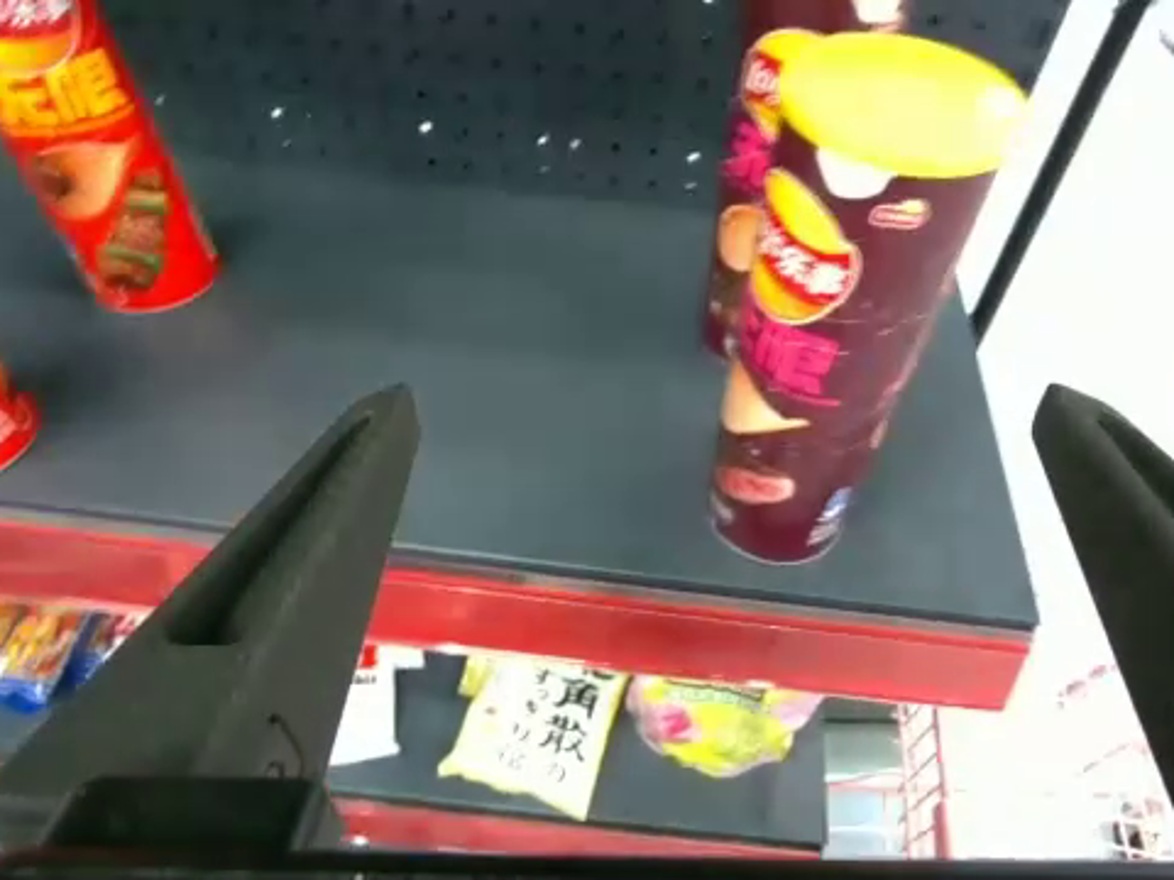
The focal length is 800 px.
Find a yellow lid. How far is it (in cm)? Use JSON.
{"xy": [898, 101], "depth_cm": 20.8}
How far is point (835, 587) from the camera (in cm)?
35.4
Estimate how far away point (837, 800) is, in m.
1.149
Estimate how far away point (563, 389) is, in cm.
42.5
